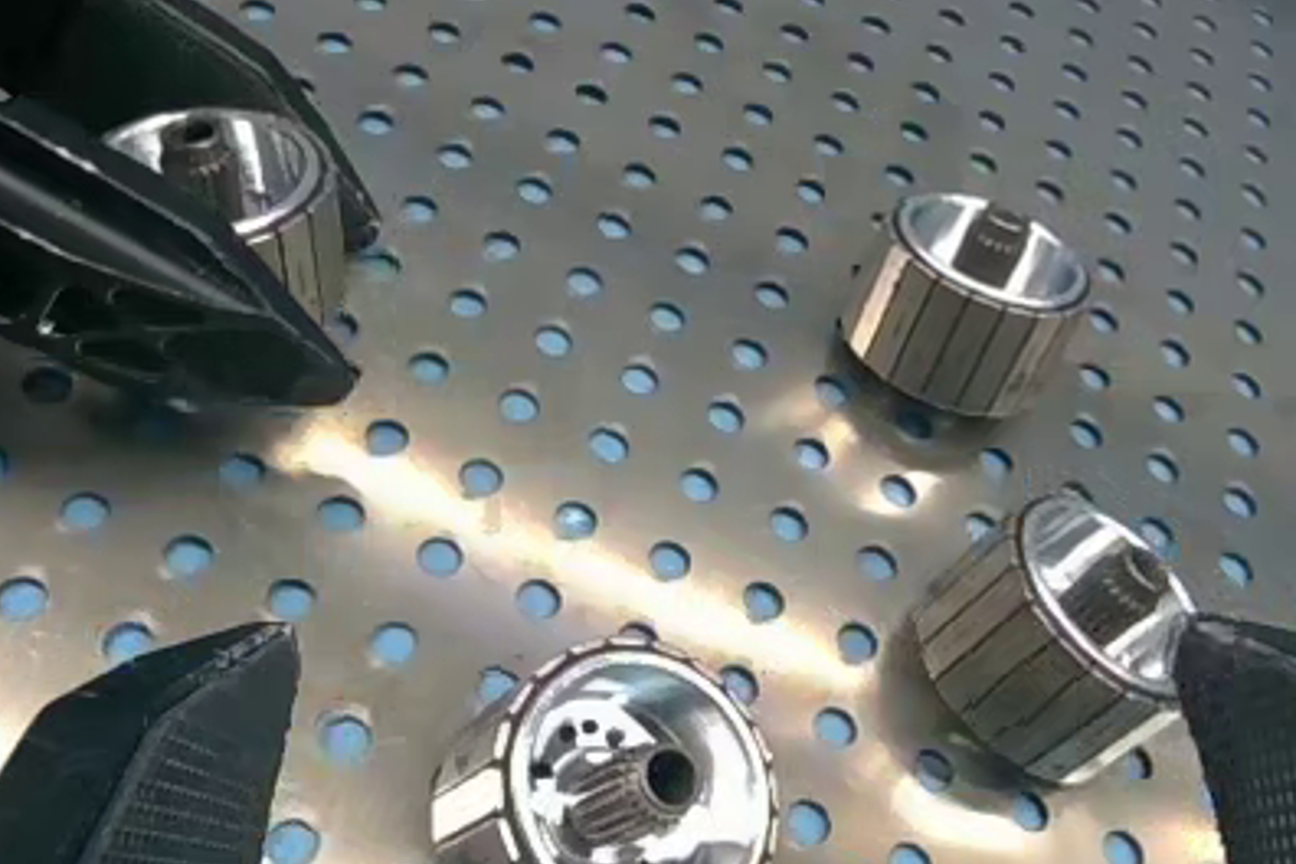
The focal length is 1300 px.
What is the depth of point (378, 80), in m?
0.233
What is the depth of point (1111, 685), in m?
0.166
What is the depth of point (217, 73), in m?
0.197
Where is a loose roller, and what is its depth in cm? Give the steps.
Pixel: (607, 806)
Edges: (437, 847), (770, 763)
Apparent size = sqrt((770 - 437)^2 + (847 - 763)^2) = 343 px
Actual size: about 3.9 cm
Depth = focal length * actual size / apparent size = 1300 * 3.9 / 343 = 14.8 cm
